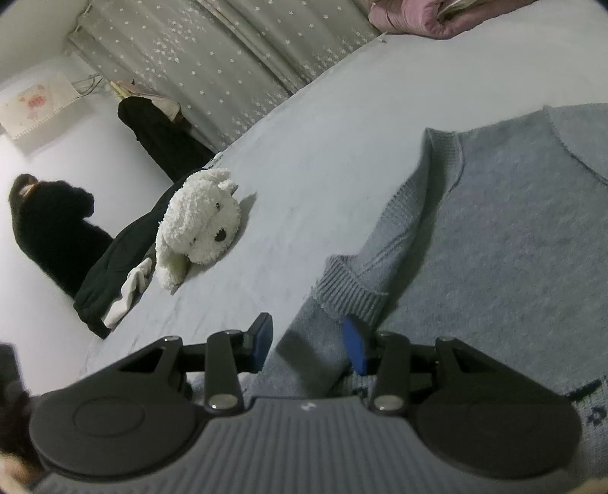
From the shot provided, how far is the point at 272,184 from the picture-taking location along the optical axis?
45.0cm

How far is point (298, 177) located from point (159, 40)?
2181mm

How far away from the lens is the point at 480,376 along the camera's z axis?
0.192 feet

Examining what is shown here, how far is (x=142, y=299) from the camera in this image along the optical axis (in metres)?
0.627

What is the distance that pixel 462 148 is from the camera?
7.36 inches

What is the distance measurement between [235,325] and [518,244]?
0.239 meters

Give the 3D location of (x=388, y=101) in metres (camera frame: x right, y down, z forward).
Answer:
(0.119, -0.218, 0.358)

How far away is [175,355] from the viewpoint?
0.257 ft

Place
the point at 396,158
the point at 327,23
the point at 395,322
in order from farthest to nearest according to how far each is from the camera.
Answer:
1. the point at 327,23
2. the point at 396,158
3. the point at 395,322

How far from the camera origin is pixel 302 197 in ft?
1.107

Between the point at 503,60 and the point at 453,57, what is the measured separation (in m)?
0.115

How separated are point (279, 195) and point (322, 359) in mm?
296

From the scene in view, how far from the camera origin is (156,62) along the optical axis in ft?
5.286

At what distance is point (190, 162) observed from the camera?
2.046m

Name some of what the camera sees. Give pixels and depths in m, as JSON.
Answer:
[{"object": "pale bedsheet", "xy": [323, 152], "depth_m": 0.388}, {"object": "grey knit sweater", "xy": [513, 228], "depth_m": 0.125}]

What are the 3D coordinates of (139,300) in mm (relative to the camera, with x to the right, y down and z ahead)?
(-444, 132, 642)

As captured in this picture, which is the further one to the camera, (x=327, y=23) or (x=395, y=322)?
(x=327, y=23)
